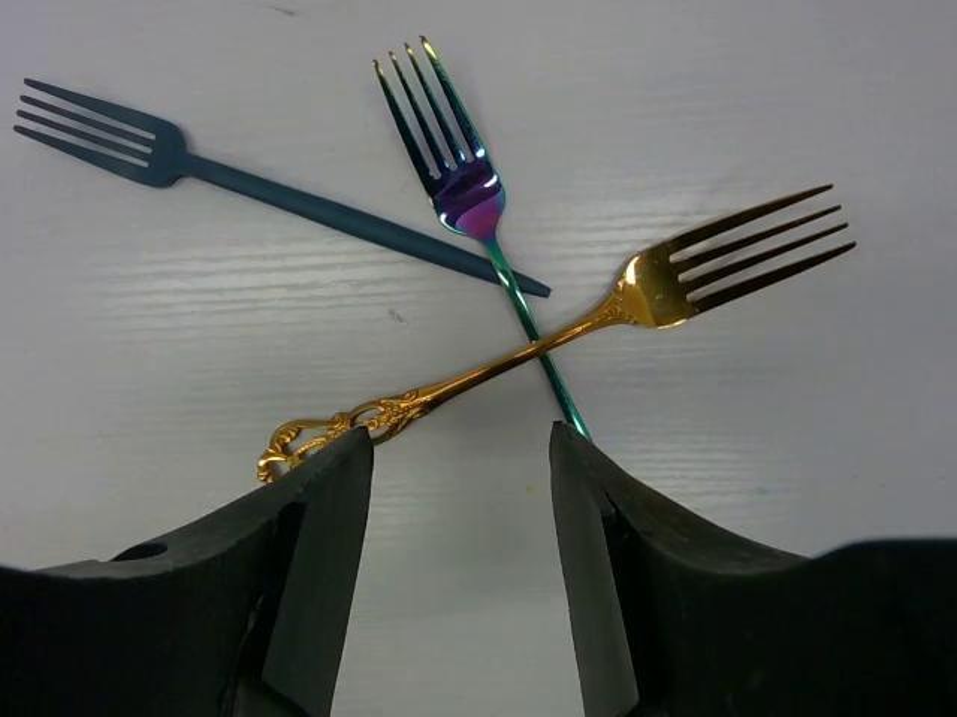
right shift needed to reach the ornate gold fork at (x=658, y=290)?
yes
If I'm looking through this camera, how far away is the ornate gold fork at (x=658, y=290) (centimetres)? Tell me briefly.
20.0 centimeters.
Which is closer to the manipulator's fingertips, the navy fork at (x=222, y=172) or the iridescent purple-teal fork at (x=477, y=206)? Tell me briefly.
Nearer: the iridescent purple-teal fork
